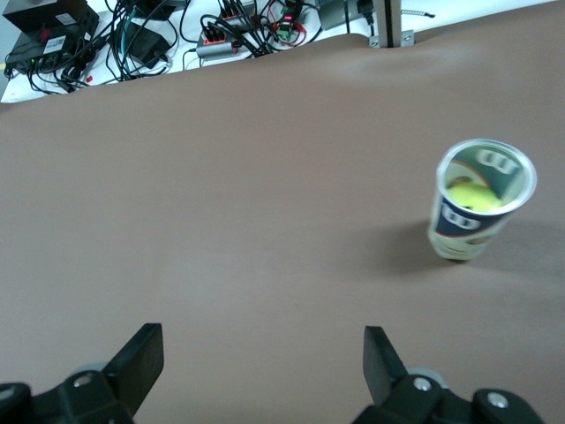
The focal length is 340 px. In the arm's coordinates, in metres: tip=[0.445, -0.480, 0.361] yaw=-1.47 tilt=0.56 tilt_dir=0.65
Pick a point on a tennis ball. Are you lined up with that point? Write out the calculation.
Tennis ball: at (473, 196)
Spot straight below the gripper: (360, 347)
Offset right in the image ≈ 0.149 m
Offset up in the image ≈ 0.138 m
Image right, in the arm's axes = (cos(yaw), sin(yaw)) = (cos(-1.47), sin(-1.47)) = (0.101, -0.995)
Image up, in the arm's axes = (-sin(yaw), cos(yaw)) = (0.995, 0.101)
Move = offset right · image right + offset up · image up = 0.149 · (0.101, -0.995) + 0.138 · (0.995, 0.101) = (0.152, -0.134) m
Goal = tip + move = (0.445, -0.480) + (0.152, -0.134) = (0.597, -0.614) m
Distance to move = √(0.152² + (-0.134)²) = 0.203 m
Lined up (within 0.02 m)? 0.203 ≥ 0.02, so no
